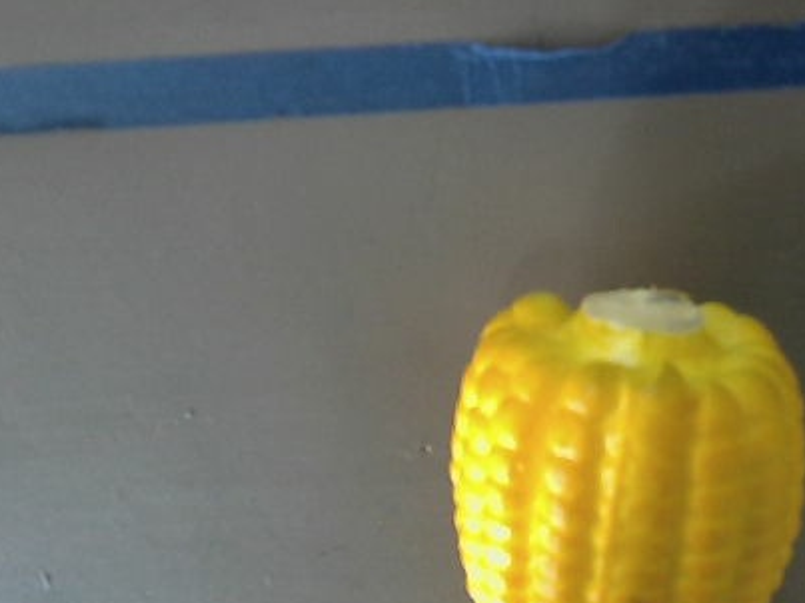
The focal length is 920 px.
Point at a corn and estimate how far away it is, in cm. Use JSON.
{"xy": [630, 460], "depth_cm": 11.7}
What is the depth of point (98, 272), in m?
0.149
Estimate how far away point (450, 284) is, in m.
0.153
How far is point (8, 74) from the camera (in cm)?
13.6
